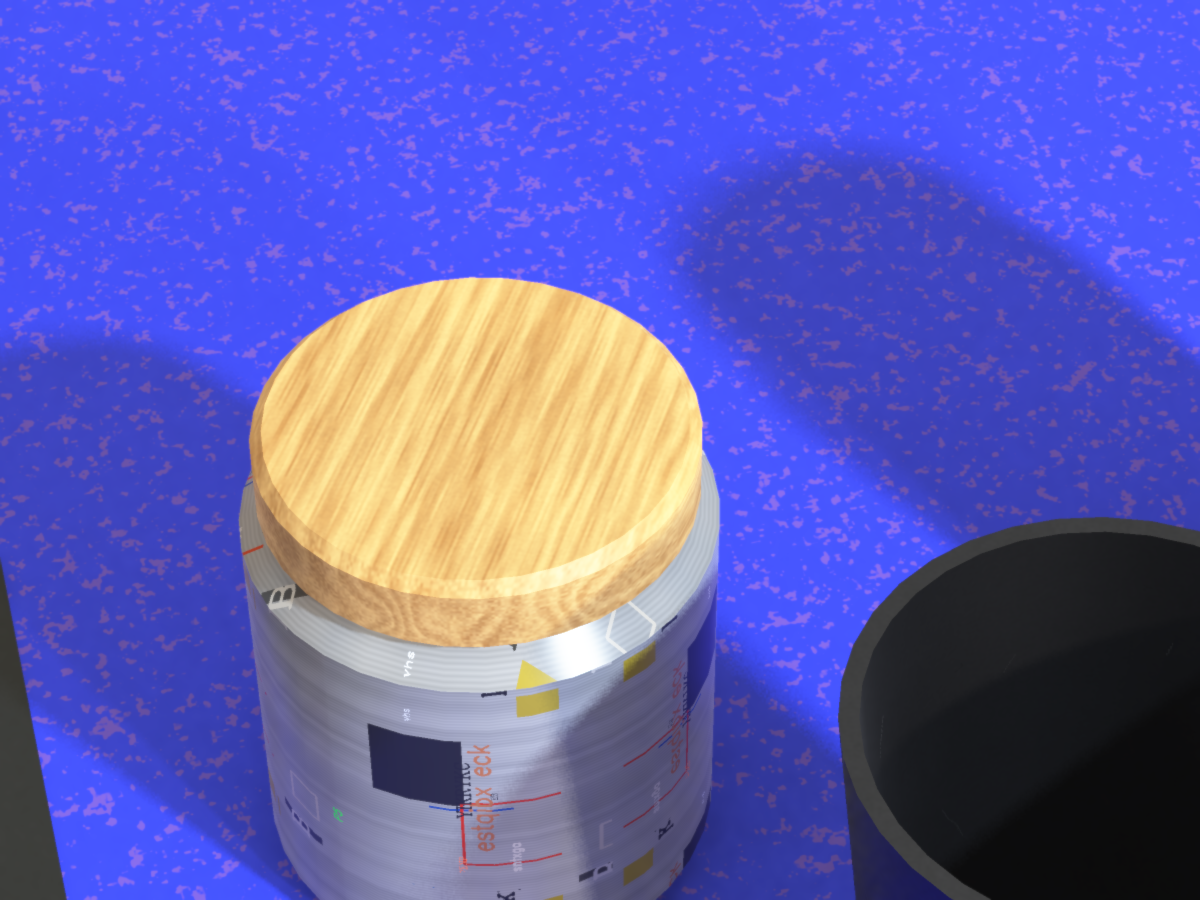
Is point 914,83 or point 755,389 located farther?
point 914,83

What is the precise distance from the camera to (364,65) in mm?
729

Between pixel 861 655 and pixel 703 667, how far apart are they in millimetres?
76

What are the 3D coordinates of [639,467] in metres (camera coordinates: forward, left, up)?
(0.506, -0.006, -0.003)

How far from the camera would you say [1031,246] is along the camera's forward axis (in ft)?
2.247

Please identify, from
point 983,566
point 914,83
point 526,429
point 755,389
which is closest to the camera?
point 983,566

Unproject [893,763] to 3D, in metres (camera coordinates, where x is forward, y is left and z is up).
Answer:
(0.483, -0.044, -0.047)

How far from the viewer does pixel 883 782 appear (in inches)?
18.94

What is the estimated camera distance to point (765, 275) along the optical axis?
67.9 cm

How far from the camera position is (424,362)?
522 millimetres

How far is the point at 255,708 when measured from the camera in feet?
1.957

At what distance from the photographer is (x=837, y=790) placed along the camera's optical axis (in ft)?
1.910

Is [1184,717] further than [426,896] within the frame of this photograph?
No

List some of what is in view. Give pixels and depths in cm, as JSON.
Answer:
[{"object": "jar", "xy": [483, 599], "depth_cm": 48.9}]

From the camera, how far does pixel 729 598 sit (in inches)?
24.21

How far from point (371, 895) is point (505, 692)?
6.3cm

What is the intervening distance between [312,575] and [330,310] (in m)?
0.179

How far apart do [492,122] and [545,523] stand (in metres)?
0.233
